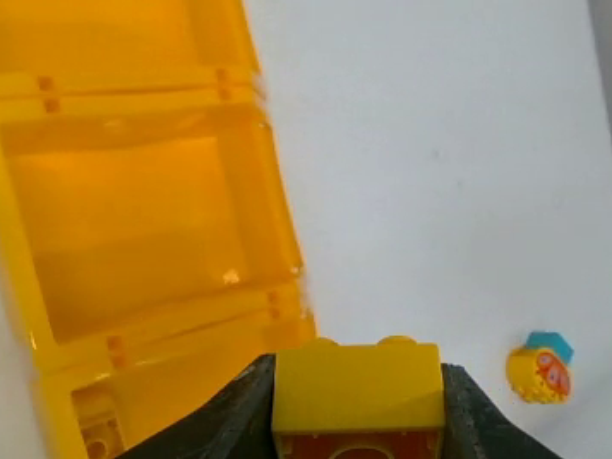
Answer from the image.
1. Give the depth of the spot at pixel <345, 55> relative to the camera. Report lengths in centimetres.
52.8 centimetres
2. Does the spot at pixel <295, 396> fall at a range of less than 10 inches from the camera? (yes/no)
yes
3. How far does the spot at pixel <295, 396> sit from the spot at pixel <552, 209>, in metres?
0.595 metres
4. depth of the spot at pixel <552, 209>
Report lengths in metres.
0.659 metres
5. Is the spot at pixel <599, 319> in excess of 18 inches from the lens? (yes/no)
yes
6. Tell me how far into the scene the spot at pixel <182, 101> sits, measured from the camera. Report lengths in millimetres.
361 millimetres
